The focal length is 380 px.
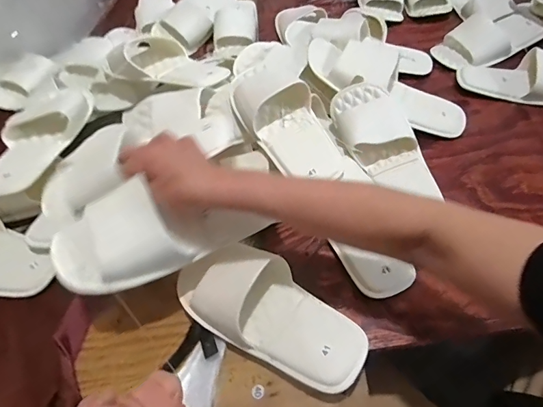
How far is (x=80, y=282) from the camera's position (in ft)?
1.37

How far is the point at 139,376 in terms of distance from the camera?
0.46 metres

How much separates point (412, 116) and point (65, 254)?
491mm

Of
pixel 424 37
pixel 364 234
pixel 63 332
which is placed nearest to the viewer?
pixel 364 234

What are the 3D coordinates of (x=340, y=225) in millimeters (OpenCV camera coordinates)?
(64, 19, 344)

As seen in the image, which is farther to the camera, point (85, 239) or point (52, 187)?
point (52, 187)

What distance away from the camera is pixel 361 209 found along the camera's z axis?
33.5 cm

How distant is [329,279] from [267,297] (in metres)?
0.08

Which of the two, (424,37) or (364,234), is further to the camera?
(424,37)

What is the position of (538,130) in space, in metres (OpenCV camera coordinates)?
(0.434, -0.117, 0.563)

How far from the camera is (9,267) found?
0.55m

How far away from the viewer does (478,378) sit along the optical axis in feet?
2.30

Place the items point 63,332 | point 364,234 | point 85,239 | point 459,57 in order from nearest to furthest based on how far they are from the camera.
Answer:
point 364,234
point 85,239
point 63,332
point 459,57

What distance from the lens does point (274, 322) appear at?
438mm

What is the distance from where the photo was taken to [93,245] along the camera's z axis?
16.47 inches

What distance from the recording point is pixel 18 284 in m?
0.53

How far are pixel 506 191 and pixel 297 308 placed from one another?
33.5 cm

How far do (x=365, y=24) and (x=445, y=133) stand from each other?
0.943ft

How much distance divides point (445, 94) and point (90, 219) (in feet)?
1.83

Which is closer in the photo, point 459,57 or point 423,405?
point 423,405

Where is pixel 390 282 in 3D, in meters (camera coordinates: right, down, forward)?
(0.141, 0.091, 0.442)

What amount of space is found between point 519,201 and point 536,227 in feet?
0.86

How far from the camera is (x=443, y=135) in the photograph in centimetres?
57.0
